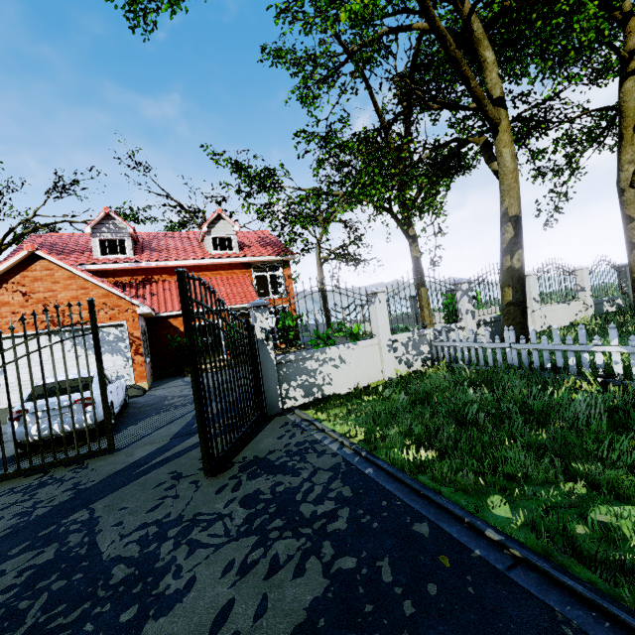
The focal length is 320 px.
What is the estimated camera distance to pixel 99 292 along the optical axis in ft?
40.7

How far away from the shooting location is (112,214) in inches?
691

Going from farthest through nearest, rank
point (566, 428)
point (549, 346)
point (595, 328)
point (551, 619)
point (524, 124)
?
point (524, 124) > point (595, 328) > point (549, 346) > point (566, 428) > point (551, 619)

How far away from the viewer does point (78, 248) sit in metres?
18.4

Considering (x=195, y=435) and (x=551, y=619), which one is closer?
(x=551, y=619)

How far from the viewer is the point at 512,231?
9.27 metres

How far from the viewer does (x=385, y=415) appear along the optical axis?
589 cm

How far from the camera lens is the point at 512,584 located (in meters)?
2.27

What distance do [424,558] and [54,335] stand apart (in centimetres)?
1418

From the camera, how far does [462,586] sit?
2.29 m

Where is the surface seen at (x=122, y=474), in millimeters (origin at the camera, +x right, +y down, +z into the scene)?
(-3068, 2475, 4996)

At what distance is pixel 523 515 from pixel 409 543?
1.11 meters

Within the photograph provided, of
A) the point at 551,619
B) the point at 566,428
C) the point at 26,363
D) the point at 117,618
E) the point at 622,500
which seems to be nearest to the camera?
the point at 551,619

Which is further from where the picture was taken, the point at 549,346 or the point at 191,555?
the point at 549,346

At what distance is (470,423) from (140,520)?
181 inches

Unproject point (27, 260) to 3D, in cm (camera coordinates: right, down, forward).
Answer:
(-1055, -207, 1154)

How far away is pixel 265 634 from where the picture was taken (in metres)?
2.13

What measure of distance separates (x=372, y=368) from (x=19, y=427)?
25.7 ft

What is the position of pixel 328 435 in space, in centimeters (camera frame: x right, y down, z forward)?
(20, 206, 556)

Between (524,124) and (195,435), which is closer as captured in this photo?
(195,435)

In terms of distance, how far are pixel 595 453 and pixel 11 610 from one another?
235 inches

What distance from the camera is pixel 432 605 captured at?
7.13 feet

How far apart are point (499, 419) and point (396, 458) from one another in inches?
67.9
